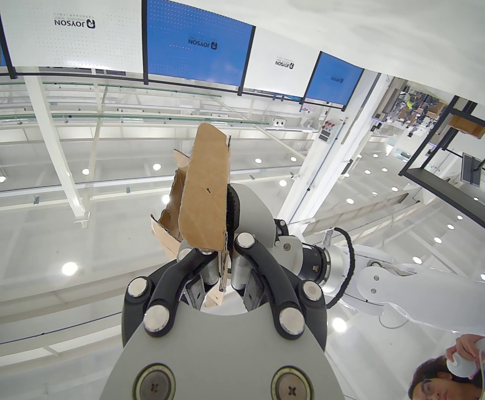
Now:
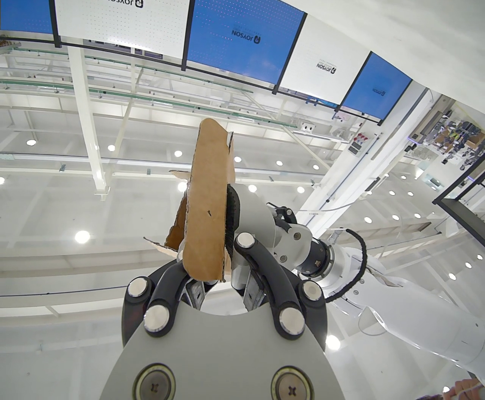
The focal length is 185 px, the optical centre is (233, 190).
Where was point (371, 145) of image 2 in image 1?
[338, 130]
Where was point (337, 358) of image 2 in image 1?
[345, 339]
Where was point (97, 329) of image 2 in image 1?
[102, 359]
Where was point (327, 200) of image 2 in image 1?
[308, 189]
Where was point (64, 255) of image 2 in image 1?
[53, 290]
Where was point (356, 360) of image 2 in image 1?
[363, 336]
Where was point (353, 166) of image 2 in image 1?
[326, 152]
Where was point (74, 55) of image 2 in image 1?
[32, 83]
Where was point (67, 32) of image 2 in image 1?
[21, 62]
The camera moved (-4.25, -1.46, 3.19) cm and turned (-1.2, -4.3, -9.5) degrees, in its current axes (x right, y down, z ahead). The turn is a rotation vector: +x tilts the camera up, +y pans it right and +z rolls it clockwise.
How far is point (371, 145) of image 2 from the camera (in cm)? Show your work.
In image 1: (338, 130)
Lens distortion: too large to triangulate
Estimated depth ≈ 238.6 cm
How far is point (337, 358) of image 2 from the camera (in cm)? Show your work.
In image 1: (345, 339)
Lens distortion: too large to triangulate
Estimated depth ≈ 274.2 cm
